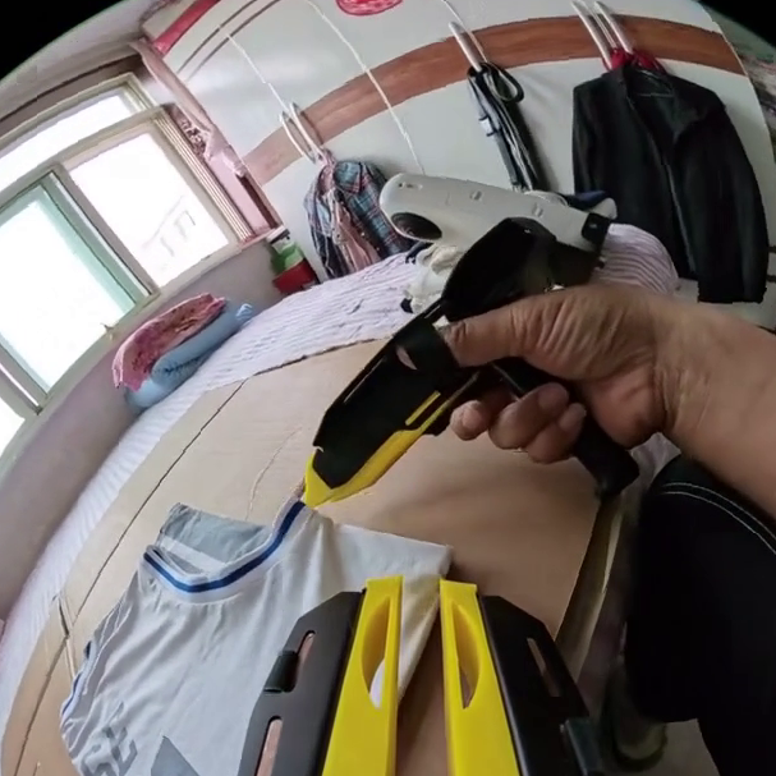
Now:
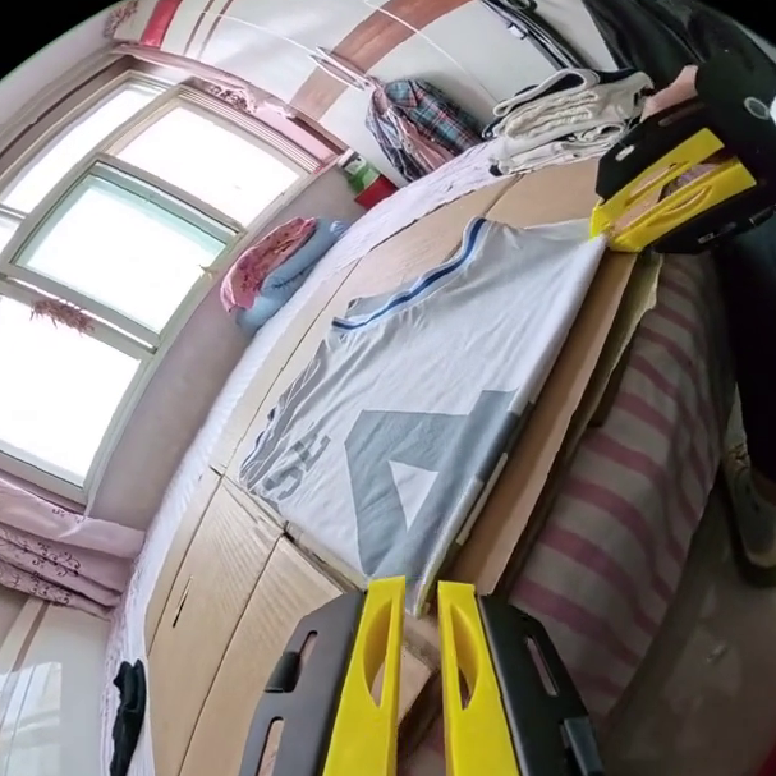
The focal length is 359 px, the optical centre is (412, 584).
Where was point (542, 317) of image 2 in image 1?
hidden
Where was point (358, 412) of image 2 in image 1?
[162, 733]
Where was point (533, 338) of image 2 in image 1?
out of view
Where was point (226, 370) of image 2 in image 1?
[106, 449]
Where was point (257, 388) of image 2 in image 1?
[108, 526]
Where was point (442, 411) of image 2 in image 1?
out of view
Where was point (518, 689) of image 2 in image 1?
on the gripper
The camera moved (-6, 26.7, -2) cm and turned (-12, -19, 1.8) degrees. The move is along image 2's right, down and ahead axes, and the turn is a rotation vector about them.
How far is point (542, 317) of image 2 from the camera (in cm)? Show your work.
Match in image 1: hidden, so can't triangulate
Estimated depth ~ 22.5 cm
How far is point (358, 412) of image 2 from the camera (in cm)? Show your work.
Match in image 1: (162, 733)
Lens distortion: too large to triangulate
Estimated depth ~ 36.5 cm
